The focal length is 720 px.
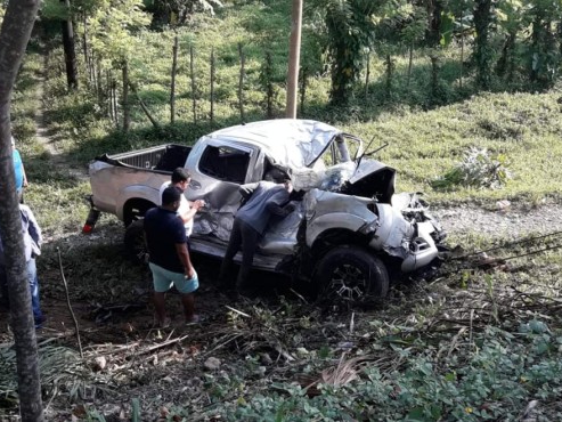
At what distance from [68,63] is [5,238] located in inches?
695

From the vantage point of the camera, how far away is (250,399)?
5.08 metres

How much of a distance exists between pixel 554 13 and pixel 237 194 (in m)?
16.3

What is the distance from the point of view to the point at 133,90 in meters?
17.1

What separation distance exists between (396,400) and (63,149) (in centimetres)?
1352

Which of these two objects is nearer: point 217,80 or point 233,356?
point 233,356

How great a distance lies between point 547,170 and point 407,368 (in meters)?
9.81

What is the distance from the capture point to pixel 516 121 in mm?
16986

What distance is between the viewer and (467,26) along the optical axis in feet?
76.9

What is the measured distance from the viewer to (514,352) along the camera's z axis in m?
5.18

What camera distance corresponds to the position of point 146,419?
16.6 feet

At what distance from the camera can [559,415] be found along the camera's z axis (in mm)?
4373

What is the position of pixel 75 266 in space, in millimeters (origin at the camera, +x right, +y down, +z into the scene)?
(-2798, 754, 9720)

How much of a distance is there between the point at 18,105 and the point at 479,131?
12.3 meters

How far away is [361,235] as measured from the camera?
25.3ft

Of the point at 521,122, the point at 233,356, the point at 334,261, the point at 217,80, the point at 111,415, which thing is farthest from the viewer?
the point at 217,80

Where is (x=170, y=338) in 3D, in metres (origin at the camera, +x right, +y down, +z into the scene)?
(-1.08, 1.24, 6.97)

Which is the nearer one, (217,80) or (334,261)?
(334,261)

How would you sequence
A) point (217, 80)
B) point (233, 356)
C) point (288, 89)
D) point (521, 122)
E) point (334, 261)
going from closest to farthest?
point (233, 356), point (334, 261), point (288, 89), point (521, 122), point (217, 80)

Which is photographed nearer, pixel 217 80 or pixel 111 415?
pixel 111 415

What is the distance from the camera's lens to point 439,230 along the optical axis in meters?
8.50

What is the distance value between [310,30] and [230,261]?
11655mm

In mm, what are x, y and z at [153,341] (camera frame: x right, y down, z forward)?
(-1243, 1271, 6953)
